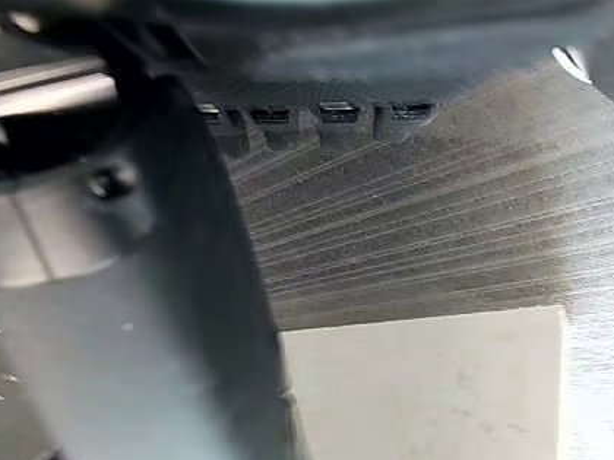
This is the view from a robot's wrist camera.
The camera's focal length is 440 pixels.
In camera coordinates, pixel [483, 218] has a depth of 73 cm.
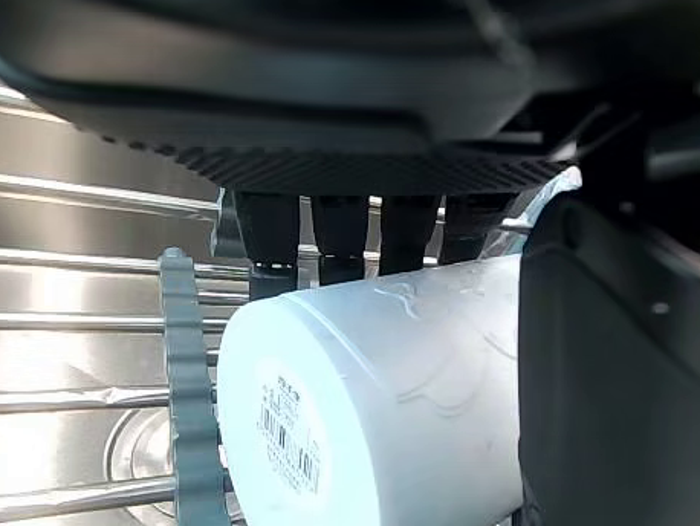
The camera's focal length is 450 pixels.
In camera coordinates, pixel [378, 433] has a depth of 7 cm.
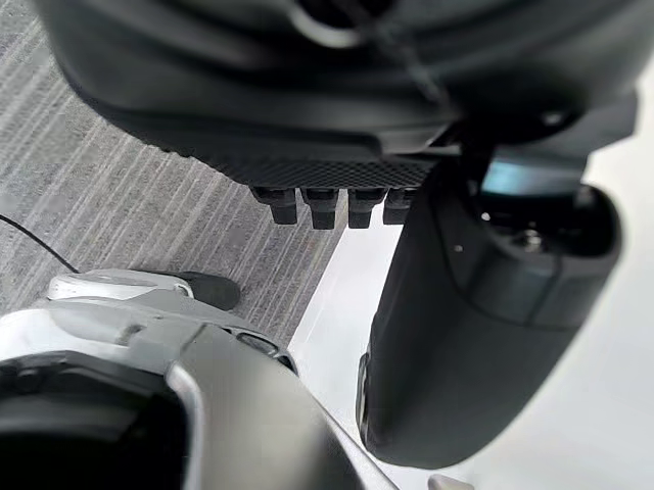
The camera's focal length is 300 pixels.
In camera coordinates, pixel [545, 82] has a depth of 4 cm.
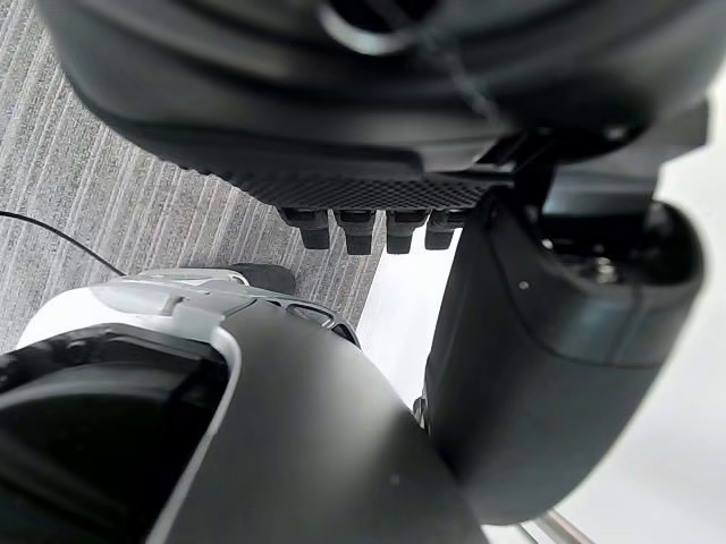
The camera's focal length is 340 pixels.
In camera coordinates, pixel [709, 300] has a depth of 14 cm.
